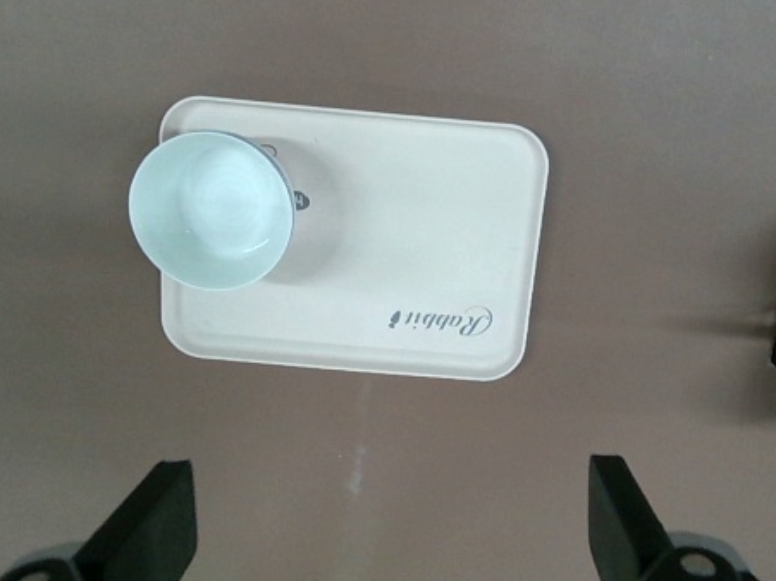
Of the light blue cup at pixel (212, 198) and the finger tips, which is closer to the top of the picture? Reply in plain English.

The light blue cup at pixel (212, 198) is nearer the top of the picture than the finger tips.

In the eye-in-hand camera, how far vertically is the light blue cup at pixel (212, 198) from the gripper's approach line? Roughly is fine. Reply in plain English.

Target offset 0.05 meters up.

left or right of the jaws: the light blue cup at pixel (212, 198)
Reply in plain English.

I'd say left.

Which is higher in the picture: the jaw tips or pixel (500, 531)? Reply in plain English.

In the picture, the jaw tips appear higher than pixel (500, 531).

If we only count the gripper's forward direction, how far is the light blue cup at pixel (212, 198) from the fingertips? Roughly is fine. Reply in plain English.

0.36 meters from the fingertips.

